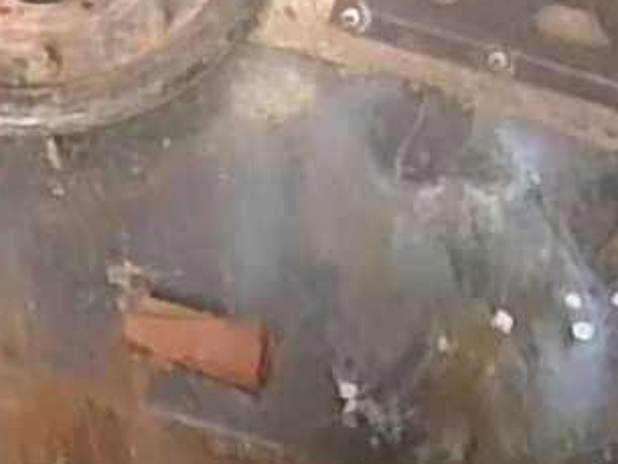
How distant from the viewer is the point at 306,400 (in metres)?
0.74

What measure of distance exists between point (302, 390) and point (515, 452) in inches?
5.06

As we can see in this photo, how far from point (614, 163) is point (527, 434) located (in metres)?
0.20

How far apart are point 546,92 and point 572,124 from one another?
31 mm

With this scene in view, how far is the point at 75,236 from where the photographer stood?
2.571ft

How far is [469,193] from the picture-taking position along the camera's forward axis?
0.81m

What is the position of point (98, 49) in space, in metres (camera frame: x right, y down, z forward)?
(-0.137, -0.118, 0.823)

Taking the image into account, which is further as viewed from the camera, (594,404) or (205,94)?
(205,94)

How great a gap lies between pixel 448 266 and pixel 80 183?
0.784ft

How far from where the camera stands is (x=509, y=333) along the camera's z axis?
0.77m

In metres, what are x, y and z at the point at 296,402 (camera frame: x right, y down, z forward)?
(-0.007, 0.100, 0.740)

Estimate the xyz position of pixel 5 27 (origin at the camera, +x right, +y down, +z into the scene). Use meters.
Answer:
(-0.201, -0.135, 0.837)

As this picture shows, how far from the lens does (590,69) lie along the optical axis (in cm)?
87.3

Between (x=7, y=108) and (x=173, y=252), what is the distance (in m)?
0.14

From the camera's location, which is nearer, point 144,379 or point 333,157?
point 144,379

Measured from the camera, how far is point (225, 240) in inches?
31.26

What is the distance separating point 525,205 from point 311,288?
150 millimetres

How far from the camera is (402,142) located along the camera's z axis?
83.0 cm

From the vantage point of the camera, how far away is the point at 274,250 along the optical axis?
79.1 cm

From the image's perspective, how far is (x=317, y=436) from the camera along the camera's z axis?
0.73 meters

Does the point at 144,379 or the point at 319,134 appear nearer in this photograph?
the point at 144,379
